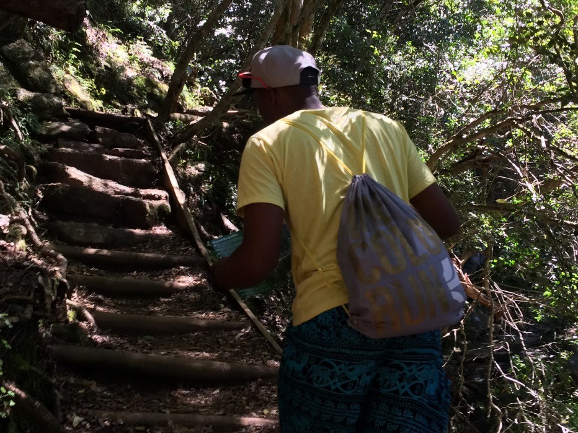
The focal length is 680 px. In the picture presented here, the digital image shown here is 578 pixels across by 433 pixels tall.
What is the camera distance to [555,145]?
5.46m

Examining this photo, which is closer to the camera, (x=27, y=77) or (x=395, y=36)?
(x=27, y=77)

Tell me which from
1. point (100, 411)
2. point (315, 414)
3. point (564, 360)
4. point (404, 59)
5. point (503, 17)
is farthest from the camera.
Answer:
point (404, 59)

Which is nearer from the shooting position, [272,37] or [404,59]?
[272,37]

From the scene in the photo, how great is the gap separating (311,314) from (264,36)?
608cm

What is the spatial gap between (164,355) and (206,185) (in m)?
3.74

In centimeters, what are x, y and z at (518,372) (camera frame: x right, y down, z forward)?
(178, 121, 539)

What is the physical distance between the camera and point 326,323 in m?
1.83

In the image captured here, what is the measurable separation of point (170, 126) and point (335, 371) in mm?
7382

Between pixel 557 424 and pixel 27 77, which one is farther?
pixel 27 77

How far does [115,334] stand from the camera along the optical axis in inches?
194

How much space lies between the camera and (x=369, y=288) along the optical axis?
1.72 meters

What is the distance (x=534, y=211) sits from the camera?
527cm

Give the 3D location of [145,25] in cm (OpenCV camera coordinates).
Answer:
(-276, -368, 1286)

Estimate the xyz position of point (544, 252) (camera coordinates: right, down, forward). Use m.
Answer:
(2.47, 0.34, 6.63)

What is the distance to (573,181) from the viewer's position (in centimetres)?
524

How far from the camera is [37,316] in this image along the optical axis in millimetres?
3978

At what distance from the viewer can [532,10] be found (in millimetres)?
6865

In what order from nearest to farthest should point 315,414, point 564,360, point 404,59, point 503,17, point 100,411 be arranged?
point 315,414 → point 100,411 → point 564,360 → point 503,17 → point 404,59

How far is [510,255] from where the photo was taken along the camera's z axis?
6.95m

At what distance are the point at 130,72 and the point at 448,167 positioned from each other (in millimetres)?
5836

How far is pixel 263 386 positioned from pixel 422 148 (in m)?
3.71

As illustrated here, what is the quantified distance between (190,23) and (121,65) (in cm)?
483
